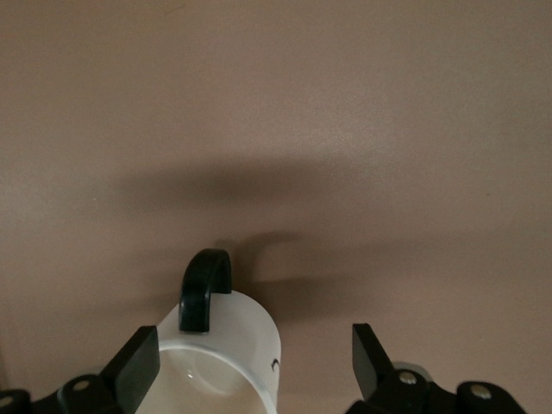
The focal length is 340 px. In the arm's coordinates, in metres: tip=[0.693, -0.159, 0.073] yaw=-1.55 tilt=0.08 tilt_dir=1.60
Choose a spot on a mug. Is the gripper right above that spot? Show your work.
Mug: at (246, 323)
Going straight down, the gripper lands at: (271, 276)
Gap right in the picture ≈ -0.012 m
Gap up in the picture ≈ -0.018 m
Picture right, in the arm's axes = (cos(yaw), sin(yaw)) = (cos(-1.55), sin(-1.55)) = (0.021, -1.000)
Picture up, in the arm's axes = (-sin(yaw), cos(yaw)) = (1.000, 0.021)
Move = gap right × picture right + gap up × picture up = -0.012 × (0.021, -1.000) + (-0.018) × (1.000, 0.021) = (-0.018, 0.012) m
New position = tip + move = (0.693, -0.159) + (-0.018, 0.012) = (0.675, -0.147) m
Distance to move = √((-0.018)² + 0.012²) = 0.022 m
Lined up (within 0.02 m)? 0.022 ≥ 0.02, so no
